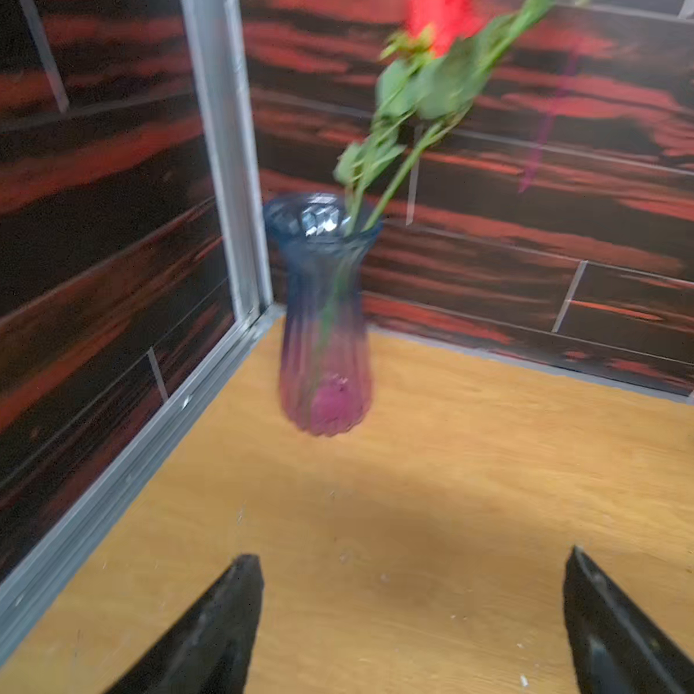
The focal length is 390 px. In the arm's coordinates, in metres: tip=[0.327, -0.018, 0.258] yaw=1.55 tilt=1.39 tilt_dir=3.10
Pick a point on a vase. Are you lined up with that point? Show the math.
Vase: at (329, 256)
Going straight down, the gripper lands: below the picture
Gap right in the picture ≈ -0.054 m
Gap up in the picture ≈ 0.251 m
Picture right, in the arm's axes = (cos(yaw), sin(yaw)) = (cos(1.55), sin(1.55)) = (0.021, 1.000)
Picture up, in the arm's axes = (-sin(yaw), cos(yaw)) = (-1.000, 0.021)
Move = gap right × picture right + gap up × picture up = -0.054 × (0.021, 1.000) + 0.251 × (-1.000, 0.021) = (-0.252, -0.049) m
Target = tip + move = (0.327, -0.018) + (-0.252, -0.049) = (0.075, -0.067) m
Distance to move = √((-0.252)² + (-0.049)²) = 0.257 m
Lined up (within 0.02 m)? 0.257 ≥ 0.02, so no
